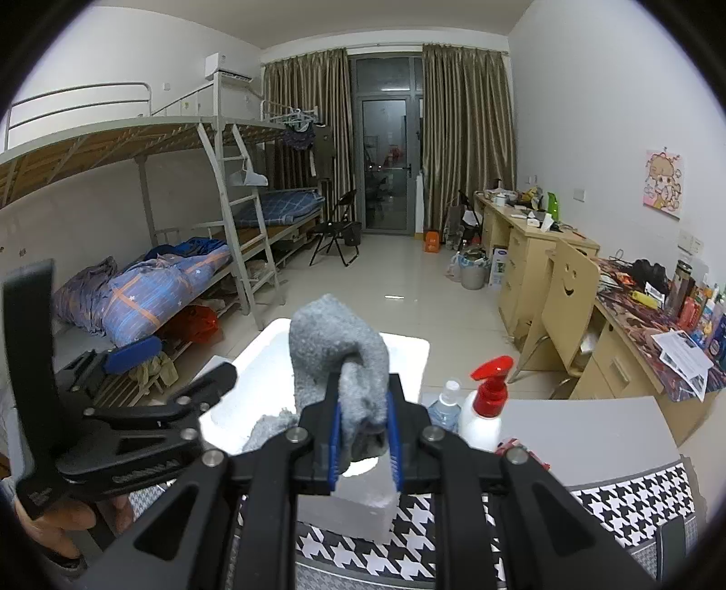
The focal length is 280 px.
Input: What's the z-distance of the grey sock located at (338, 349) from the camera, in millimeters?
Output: 116 mm
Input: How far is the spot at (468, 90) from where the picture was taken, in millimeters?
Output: 2456 mm
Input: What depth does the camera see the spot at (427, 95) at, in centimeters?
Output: 261.4 cm
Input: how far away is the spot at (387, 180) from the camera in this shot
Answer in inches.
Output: 136.7 in
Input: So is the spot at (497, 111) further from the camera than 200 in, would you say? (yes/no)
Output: no
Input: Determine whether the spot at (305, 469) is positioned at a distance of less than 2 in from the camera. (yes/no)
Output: no
